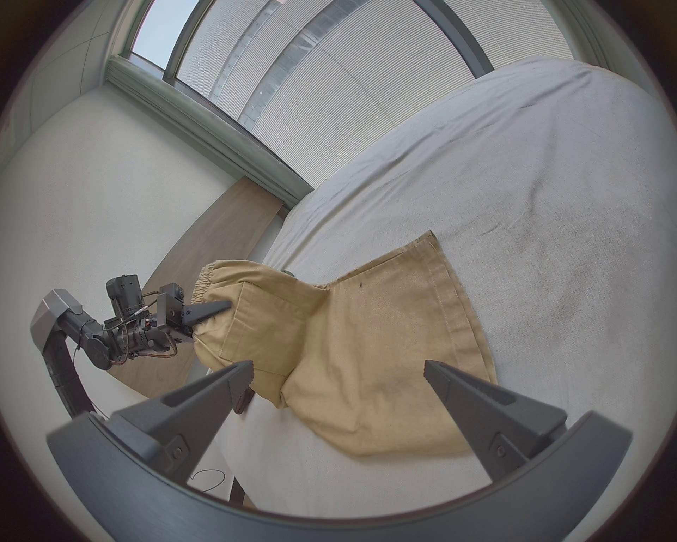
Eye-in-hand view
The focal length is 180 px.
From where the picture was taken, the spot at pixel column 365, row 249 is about 365 millimeters away.
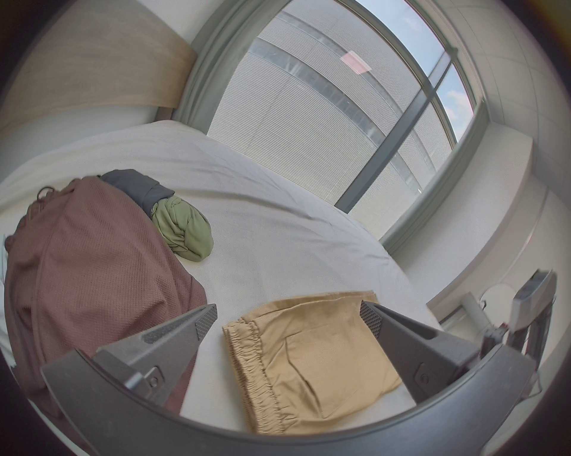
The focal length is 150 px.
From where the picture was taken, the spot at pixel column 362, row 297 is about 392 millimeters away.
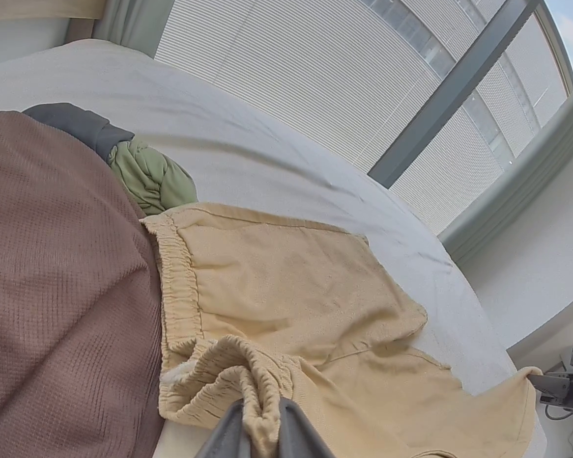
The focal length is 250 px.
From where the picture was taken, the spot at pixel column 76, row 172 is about 179 millimeters away.
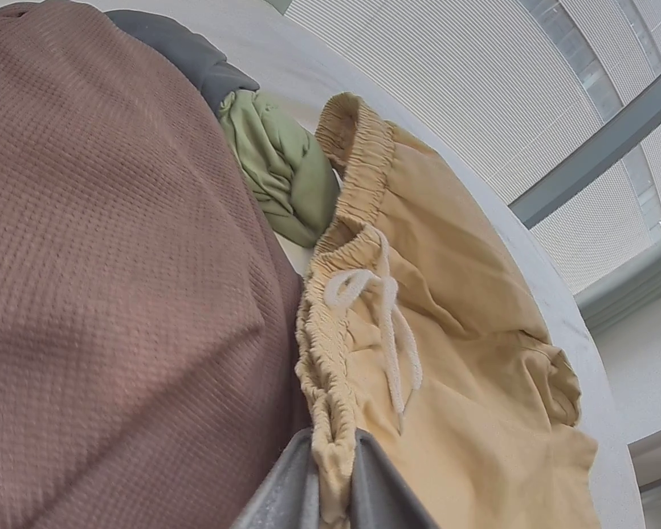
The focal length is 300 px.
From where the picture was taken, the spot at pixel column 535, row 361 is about 228 millimeters away.
